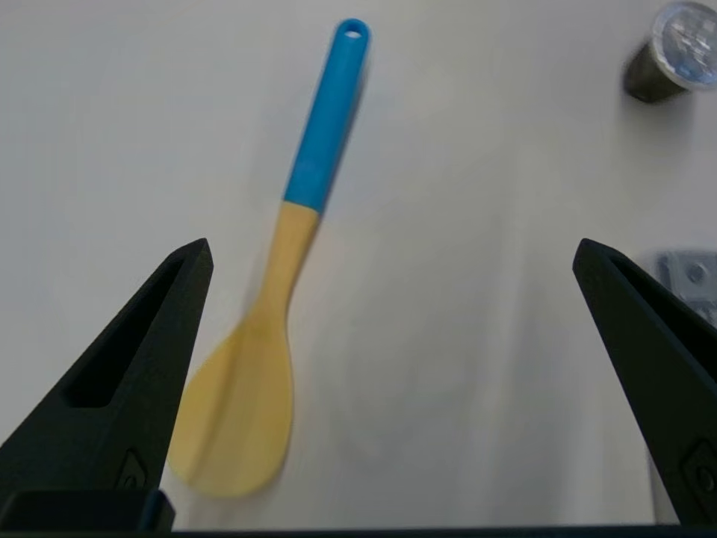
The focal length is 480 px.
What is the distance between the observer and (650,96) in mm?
204

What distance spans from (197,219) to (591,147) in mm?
167

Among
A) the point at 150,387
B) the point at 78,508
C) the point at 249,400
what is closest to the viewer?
the point at 78,508

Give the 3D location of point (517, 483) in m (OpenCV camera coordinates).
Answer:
(0.059, 0.080, 0.178)

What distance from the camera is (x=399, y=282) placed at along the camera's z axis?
0.623 ft

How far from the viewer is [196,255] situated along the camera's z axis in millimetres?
110

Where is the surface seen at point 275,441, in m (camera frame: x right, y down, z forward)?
(-0.030, 0.061, 0.170)

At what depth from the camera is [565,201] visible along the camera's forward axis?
0.200 m

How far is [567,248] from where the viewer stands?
19.6 cm

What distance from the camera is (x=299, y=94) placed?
0.203 m

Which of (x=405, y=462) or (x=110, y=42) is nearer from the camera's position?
(x=405, y=462)

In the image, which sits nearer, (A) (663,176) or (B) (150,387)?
(B) (150,387)

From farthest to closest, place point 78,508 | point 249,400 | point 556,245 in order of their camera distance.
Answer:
point 556,245 → point 249,400 → point 78,508

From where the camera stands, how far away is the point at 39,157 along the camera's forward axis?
19.3 cm

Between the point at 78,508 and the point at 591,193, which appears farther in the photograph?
the point at 591,193

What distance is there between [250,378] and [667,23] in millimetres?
208

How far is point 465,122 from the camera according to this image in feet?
0.670

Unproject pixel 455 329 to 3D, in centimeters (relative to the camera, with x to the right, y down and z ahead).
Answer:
(3.8, 2.4, 18.7)

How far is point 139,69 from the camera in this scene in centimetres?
20.2

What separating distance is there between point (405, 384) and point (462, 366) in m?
0.023

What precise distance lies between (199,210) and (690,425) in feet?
0.561

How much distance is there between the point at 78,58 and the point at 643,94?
0.787ft

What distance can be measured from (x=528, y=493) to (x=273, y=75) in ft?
0.638
